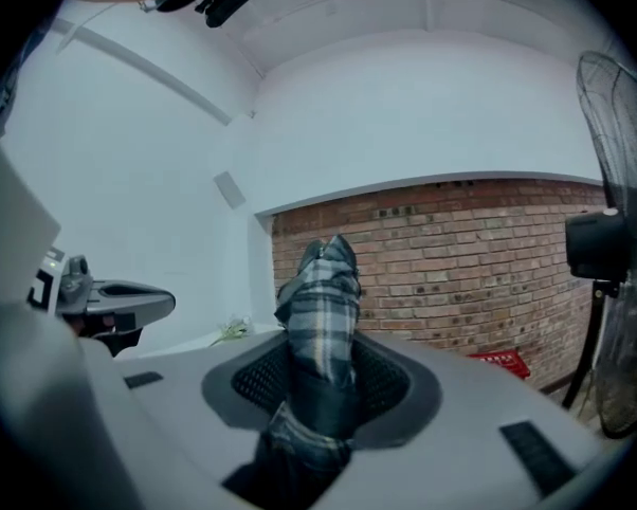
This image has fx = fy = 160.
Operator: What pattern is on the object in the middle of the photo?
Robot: A plaid check
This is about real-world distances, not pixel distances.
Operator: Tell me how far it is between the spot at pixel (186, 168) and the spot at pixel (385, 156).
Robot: The direct distance between the spot at pixel (186, 168) and the spot at pixel (385, 156) works out to 42.5 inches.
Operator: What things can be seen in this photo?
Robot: Folded fabric item, brick wall, fan, plastic basket
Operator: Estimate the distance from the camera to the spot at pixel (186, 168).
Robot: In camera coordinates, the spot at pixel (186, 168) has a depth of 27.1 inches.
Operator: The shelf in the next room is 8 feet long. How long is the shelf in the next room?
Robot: The shelf in the next room is 8 feet long.
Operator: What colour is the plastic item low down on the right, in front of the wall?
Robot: It is red.
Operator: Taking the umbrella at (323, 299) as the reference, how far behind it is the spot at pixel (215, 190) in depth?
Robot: How much farther the spot at pixel (215, 190) is than the umbrella at (323, 299) from the camera: 30.8 inches.
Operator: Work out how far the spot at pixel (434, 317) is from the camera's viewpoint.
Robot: In this image, the depth of the spot at pixel (434, 317) is roughly 26.9 inches.
